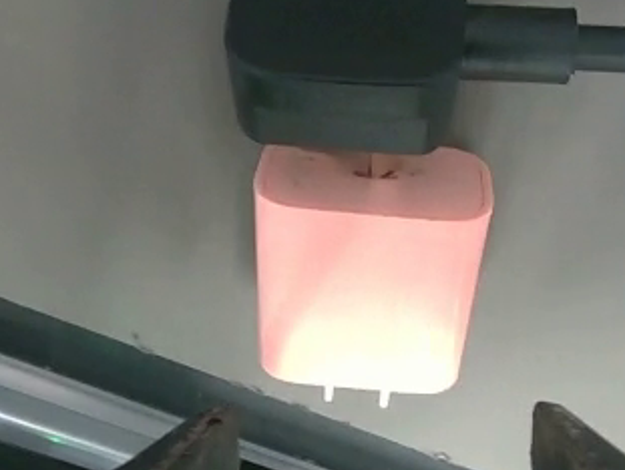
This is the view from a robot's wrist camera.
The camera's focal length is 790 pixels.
Q: Depth of pixel 131,159 from the viewer in mm?
A: About 161 mm
Q: Depth of pixel 47,91 from the viewer in mm?
A: About 155 mm
Q: Depth of pixel 232,163 from the viewer in mm?
A: About 159 mm
Q: Depth of pixel 29,49 from the viewer in mm?
A: About 151 mm
Q: Depth of pixel 308,177 from the viewer in mm?
A: About 137 mm
Q: Depth of pixel 513,398 from the viewer in mm?
A: About 186 mm
Q: What depth does the camera see pixel 455,276 at in mm?
A: About 137 mm
